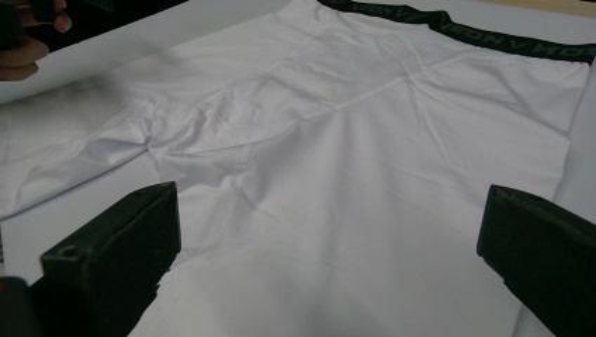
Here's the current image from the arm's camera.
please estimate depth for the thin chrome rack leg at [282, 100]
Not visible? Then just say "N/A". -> N/A
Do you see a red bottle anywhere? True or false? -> False.
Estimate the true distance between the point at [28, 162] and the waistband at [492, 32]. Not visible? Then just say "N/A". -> 0.441 m.
